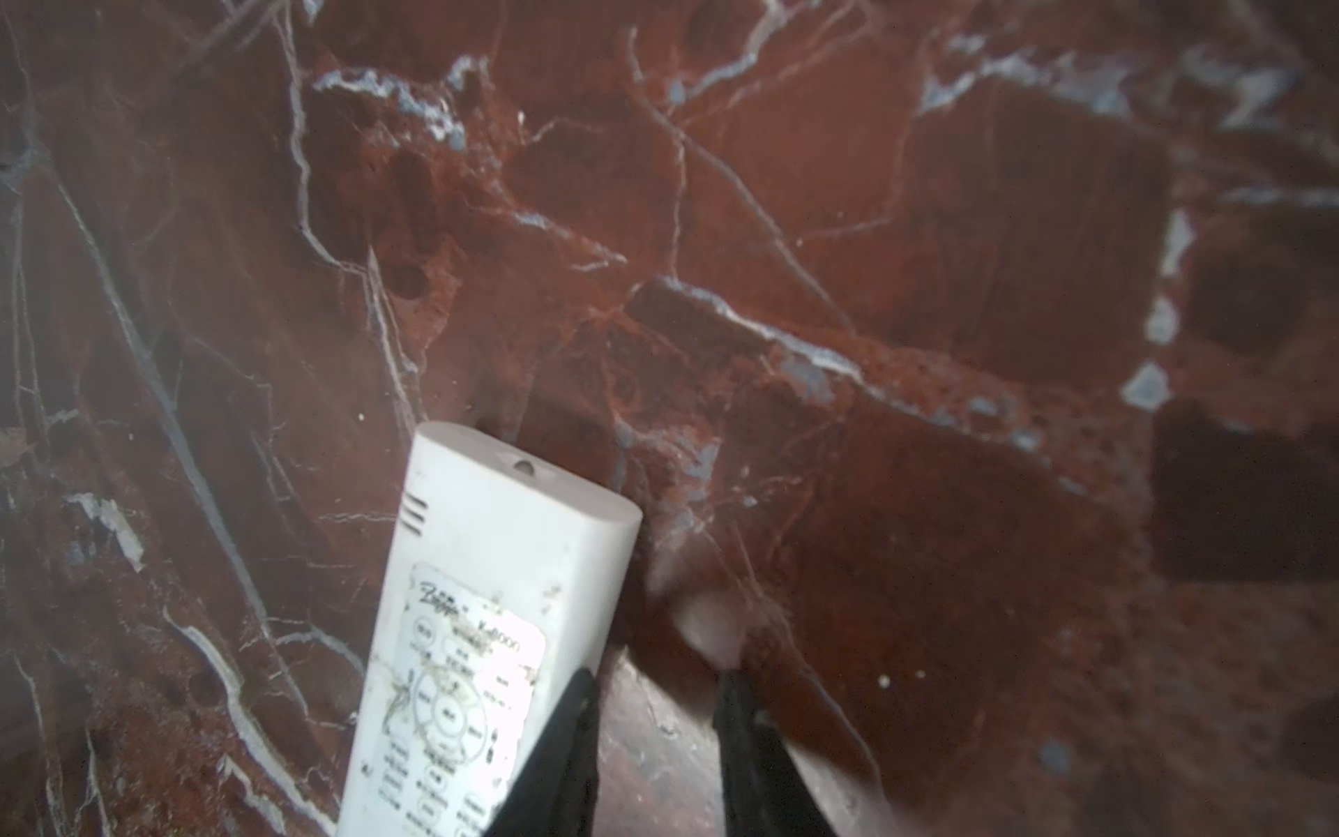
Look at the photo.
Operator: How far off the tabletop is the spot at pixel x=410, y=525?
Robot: 1.8 cm
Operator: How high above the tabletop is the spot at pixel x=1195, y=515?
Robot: 0.0 cm
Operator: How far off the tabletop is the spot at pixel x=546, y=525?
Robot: 1.8 cm
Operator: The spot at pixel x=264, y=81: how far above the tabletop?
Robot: 0.0 cm
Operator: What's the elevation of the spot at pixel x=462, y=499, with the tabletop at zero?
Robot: 1.8 cm
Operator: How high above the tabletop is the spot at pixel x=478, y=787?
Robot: 1.9 cm
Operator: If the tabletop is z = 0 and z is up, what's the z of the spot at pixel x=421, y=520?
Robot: 1.8 cm
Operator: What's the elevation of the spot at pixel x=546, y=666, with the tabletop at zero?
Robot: 1.8 cm
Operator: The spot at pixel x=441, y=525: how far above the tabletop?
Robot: 1.8 cm
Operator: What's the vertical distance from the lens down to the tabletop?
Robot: 9.5 cm
